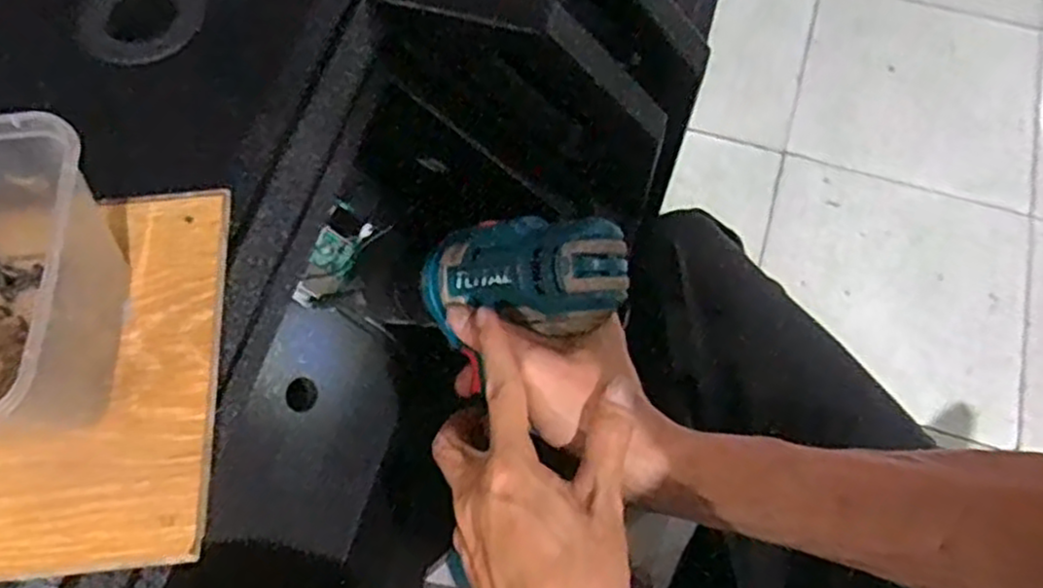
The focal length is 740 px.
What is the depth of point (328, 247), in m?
0.538
